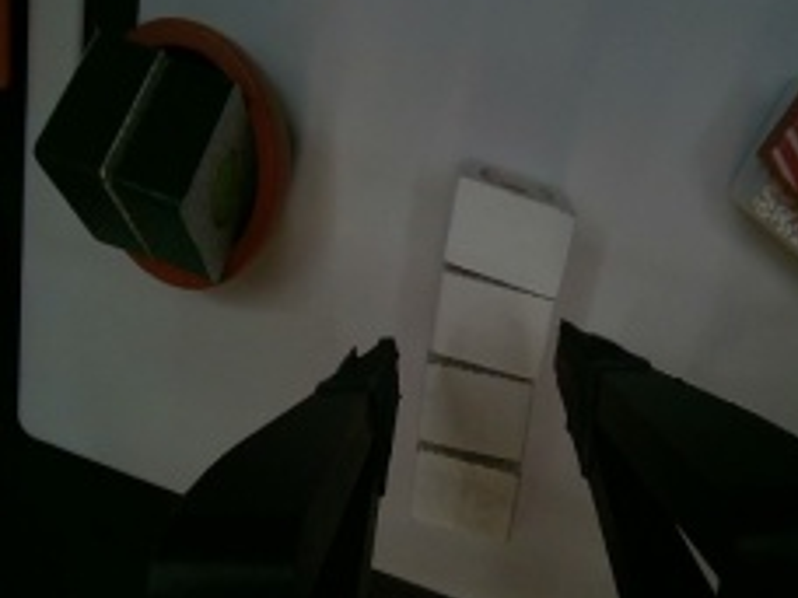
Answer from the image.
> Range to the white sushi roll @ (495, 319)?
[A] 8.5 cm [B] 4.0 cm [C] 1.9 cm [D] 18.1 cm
[D] 18.1 cm
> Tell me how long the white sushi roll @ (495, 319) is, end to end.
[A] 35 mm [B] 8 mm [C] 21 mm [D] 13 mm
[A] 35 mm
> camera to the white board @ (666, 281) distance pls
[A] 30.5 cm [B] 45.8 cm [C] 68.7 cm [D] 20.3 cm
[D] 20.3 cm
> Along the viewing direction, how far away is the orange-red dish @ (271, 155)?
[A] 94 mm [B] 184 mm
[B] 184 mm
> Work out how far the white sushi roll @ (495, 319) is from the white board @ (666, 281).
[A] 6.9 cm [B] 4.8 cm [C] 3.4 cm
[A] 6.9 cm
